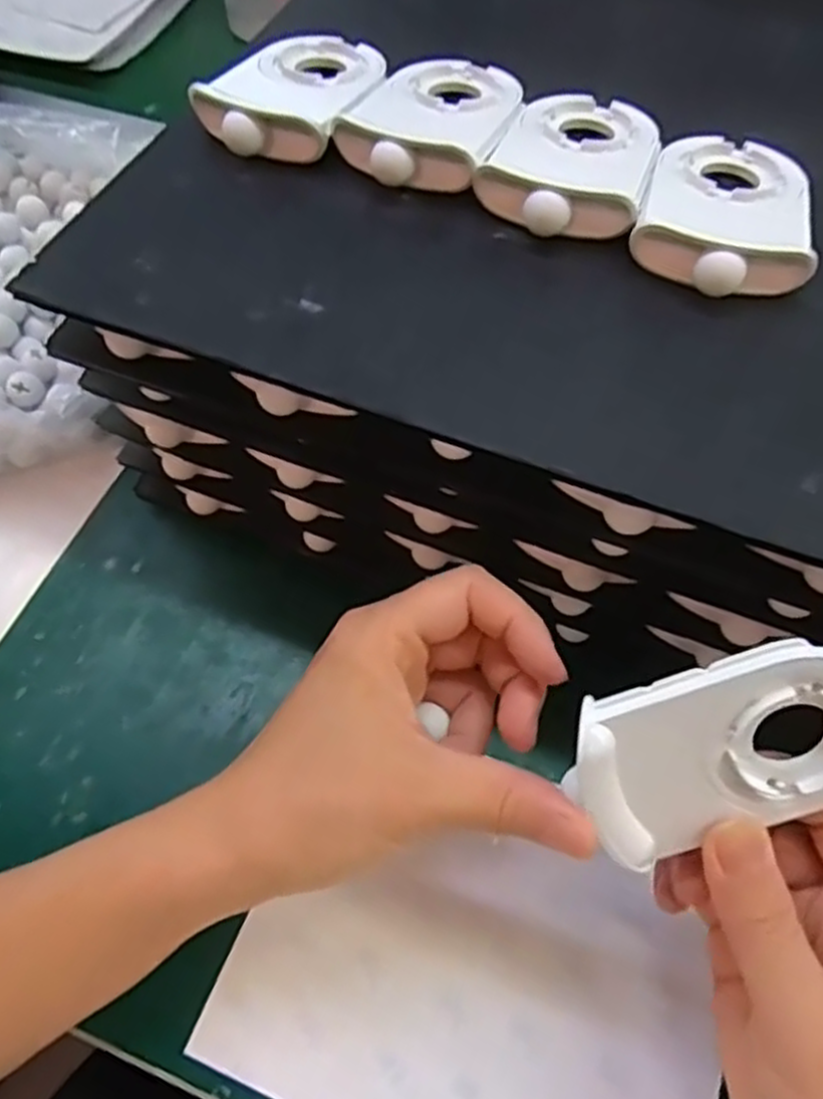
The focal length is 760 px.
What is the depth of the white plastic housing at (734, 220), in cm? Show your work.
Opposite edges: (630, 233), (812, 232)
Physical span ≈ 6.4 cm
Span in the image = √((812 − 630)² + (233 − 232)²) = 182 px
Distance from the camera = focal length × physical span / span in the image = 760 × 6.4 / 182 = 26.7 cm
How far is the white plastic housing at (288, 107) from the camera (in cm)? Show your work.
Opposite edges: (218, 140), (382, 56)
Physical span ≈ 7.4 cm
Span in the image = √((382 − 218)² + (140 − 56)²) = 184 px
Distance from the camera = focal length × physical span / span in the image = 760 × 7.4 / 184 = 30.6 cm
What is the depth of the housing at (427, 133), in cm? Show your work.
Opposite edges: (335, 124), (510, 123)
Physical span ≈ 6.8 cm
Span in the image = √((510 − 335)² + (124 − 123)²) = 175 px
Distance from the camera = focal length × physical span / span in the image = 760 × 6.8 / 175 = 29.5 cm
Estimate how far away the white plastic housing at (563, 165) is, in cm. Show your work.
Opposite edges: (479, 167), (653, 166)
Physical span ≈ 6.5 cm
Span in the image = √((653 − 479)² + (167 − 166)²) = 174 px
Distance from the camera = focal length × physical span / span in the image = 760 × 6.5 / 174 = 28.4 cm
